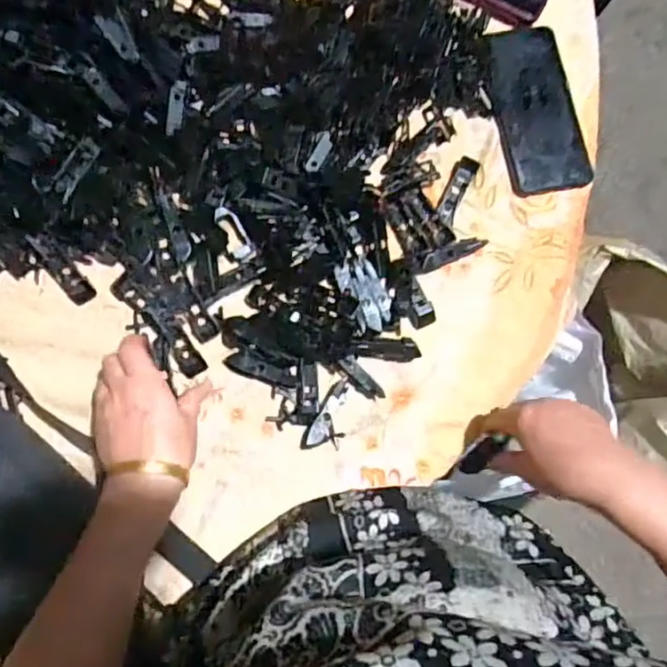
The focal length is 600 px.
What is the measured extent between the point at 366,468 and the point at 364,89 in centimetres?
32.9

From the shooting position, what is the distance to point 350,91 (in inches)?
20.63

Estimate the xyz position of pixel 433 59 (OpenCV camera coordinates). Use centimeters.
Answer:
(8.9, -24.4, 53.4)

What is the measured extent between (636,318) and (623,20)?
3.167 feet

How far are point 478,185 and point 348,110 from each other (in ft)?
0.44

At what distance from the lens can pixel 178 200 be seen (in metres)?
0.52

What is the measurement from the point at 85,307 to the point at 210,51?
242mm

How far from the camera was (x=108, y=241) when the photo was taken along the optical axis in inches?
20.15

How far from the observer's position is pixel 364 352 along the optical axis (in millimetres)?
522

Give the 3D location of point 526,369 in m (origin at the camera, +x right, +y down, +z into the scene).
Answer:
(0.177, 0.033, 0.553)

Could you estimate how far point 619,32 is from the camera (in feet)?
4.86

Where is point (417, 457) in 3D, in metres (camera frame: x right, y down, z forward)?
(0.073, 0.107, 0.520)

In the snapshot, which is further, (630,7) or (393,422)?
(630,7)

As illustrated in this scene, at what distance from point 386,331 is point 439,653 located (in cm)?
30.9

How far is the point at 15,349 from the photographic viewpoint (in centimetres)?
49.9

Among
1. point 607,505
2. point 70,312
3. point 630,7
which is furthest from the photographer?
point 630,7

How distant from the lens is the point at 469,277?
544 millimetres

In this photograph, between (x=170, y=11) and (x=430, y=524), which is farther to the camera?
(x=170, y=11)

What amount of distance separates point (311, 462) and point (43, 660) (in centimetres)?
23.2

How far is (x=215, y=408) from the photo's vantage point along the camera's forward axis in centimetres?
51.2

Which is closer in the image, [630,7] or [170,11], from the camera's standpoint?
[170,11]

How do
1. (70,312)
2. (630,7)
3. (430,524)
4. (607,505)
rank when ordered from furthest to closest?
(630,7) > (70,312) > (430,524) > (607,505)

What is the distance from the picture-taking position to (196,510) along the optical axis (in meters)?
0.50
